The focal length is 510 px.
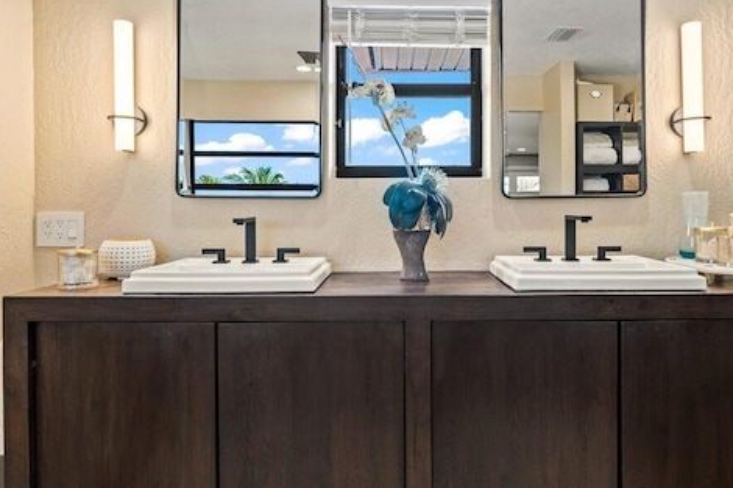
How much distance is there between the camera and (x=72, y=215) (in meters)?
1.75

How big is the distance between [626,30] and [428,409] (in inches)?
57.2

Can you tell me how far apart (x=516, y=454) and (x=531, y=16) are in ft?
4.63

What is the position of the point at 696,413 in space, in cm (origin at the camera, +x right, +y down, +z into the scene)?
(84, 43, 132)

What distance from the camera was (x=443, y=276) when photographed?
5.45 feet

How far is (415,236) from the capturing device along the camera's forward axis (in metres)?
1.52

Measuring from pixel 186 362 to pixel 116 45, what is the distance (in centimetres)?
112

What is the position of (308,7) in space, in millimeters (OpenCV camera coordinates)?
(-204, -827, 1761)

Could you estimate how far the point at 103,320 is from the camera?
130cm

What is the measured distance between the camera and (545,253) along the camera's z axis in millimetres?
1652

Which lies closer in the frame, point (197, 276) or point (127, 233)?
point (197, 276)

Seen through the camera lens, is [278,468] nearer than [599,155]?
Yes

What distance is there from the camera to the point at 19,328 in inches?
50.6

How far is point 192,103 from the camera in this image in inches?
69.6

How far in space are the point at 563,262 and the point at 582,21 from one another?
0.86 metres

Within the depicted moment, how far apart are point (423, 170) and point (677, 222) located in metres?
0.94

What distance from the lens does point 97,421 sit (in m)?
1.31

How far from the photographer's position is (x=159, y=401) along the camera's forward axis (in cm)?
131

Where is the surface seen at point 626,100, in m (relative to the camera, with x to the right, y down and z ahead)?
(0.90, -0.50, 1.77)

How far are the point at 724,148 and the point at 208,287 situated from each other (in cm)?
176

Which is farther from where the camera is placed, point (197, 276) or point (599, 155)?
point (599, 155)
